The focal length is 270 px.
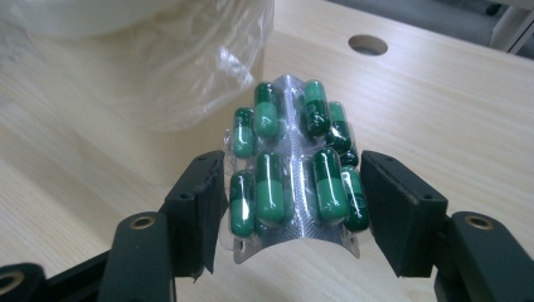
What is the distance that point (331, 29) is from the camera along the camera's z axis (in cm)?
36.9

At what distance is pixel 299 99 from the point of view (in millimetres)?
103

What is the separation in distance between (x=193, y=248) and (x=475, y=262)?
63 millimetres

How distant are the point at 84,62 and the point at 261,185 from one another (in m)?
0.097

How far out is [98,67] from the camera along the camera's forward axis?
0.390ft

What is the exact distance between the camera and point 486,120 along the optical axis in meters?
0.271

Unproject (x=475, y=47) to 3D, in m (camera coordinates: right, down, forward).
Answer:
(0.271, -0.135, 0.353)

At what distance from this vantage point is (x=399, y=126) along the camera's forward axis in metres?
0.262

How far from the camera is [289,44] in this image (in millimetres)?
342

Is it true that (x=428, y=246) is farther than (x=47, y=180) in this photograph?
No

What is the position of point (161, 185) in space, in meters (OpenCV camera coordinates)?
(-0.082, 0.027, 0.214)

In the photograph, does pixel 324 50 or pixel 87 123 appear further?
pixel 324 50

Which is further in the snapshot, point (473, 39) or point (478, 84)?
point (473, 39)

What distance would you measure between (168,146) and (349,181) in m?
0.127

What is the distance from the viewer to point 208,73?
15.4 cm

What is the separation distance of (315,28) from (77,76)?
1.038 ft

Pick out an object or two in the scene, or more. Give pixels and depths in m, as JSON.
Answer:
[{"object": "blister pack", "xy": [292, 170], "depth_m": 0.088}]

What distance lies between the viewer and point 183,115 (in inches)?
6.08
